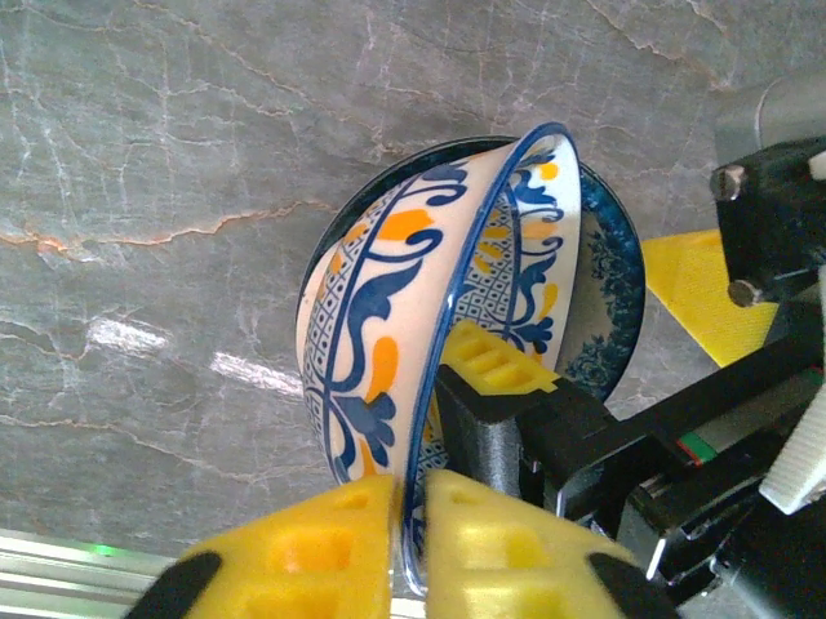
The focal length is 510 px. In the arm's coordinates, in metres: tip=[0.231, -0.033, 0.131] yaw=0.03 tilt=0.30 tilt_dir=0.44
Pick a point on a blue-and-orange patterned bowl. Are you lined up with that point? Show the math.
Blue-and-orange patterned bowl: at (374, 324)
Spot straight below the gripper: (413, 498)
Gap right in the image ≈ -0.003 m
Gap up in the image ≈ 0.029 m
Image right, in the arm's axes = (cos(yaw), sin(yaw)) = (cos(0.03), sin(0.03)) = (1.000, 0.030)
Image up, in the arm's axes = (-sin(yaw), cos(yaw)) = (-0.030, 1.000)
Move = gap right · image right + gap up · image up = -0.003 · (1.000, 0.030) + 0.029 · (-0.030, 1.000) = (-0.004, 0.029) m
Goal = tip + move = (0.231, -0.033) + (-0.004, 0.029) = (0.227, -0.004) m
Length of the move = √((-0.004)² + 0.029²) = 0.029 m
Lined up (within 0.02 m)? 0.029 ≥ 0.02, so no
